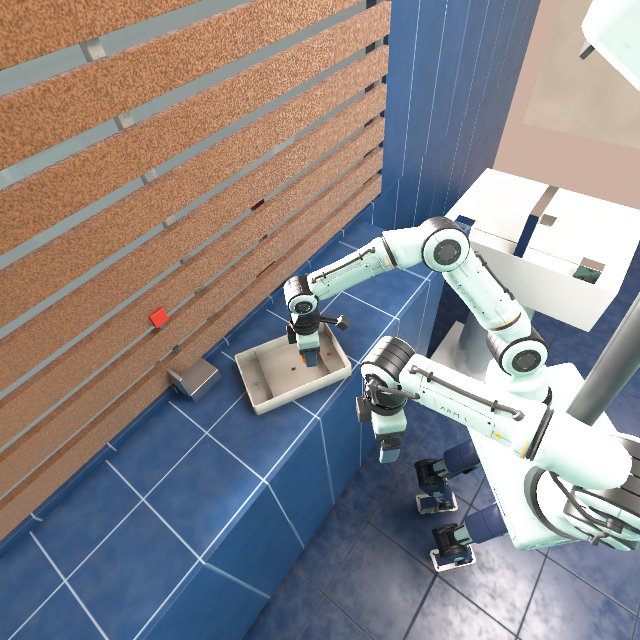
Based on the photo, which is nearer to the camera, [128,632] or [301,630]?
[128,632]

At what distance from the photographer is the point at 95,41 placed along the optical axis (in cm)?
60.1

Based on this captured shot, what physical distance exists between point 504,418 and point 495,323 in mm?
420

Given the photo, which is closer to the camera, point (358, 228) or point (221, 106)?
point (221, 106)

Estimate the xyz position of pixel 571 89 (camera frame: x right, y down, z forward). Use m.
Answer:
(2.043, -1.873, 3.199)

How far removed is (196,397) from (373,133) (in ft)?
3.272

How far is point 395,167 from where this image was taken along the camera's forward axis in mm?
1559

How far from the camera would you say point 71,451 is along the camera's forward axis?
0.873 m

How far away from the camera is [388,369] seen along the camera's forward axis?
525 mm

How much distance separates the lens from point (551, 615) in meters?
1.371

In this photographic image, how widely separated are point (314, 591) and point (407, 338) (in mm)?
1002

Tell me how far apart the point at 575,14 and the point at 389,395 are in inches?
148.02

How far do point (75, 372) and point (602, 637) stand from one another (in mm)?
1814

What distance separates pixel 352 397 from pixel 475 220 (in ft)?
2.275

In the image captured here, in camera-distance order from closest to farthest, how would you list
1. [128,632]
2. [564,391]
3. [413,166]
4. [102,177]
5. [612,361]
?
1. [612,361]
2. [102,177]
3. [128,632]
4. [564,391]
5. [413,166]

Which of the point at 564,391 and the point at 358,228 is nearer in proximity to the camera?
the point at 564,391

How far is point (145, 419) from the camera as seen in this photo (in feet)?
3.400

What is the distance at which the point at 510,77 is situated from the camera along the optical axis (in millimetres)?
2217

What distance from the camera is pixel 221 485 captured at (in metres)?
0.927

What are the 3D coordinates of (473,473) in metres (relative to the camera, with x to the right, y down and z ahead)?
(0.658, 0.658, 1.688)

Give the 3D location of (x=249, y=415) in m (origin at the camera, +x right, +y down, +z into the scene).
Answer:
(-0.185, 0.251, 1.036)

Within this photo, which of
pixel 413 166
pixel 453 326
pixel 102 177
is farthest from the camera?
pixel 453 326

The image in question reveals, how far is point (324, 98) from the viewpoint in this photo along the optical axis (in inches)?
40.56
